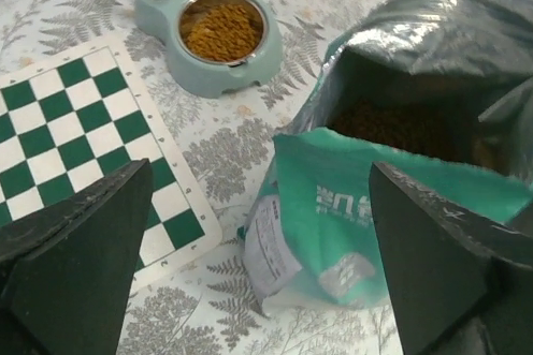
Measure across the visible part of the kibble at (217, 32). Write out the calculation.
Real size ≈ 9.8 cm
Edge pixels: (188, 32), (261, 32)
Size in the image = 261 - 188 = 73 px
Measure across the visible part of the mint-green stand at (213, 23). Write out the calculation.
Real size ≈ 14.1 cm
Edge pixels: (166, 47), (261, 1)
Size in the image = √((261 - 166)² + (47 - 1)²) = 106 px
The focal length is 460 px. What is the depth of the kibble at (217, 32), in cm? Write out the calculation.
Depth = focal length × real size / size in the image = 460 × 9.8 / 73 = 61.8 cm
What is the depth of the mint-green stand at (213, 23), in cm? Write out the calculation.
Depth = focal length × real size / size in the image = 460 × 14.1 / 106 = 61.2 cm
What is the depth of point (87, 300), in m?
0.098
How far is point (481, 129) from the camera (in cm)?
25.6
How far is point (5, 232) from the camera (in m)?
0.087
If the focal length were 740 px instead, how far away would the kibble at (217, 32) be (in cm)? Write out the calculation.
Depth = focal length × real size / size in the image = 740 × 9.8 / 73 = 99.3 cm
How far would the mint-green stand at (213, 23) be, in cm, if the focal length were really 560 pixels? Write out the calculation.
Depth = focal length × real size / size in the image = 560 × 14.1 / 106 = 74.5 cm
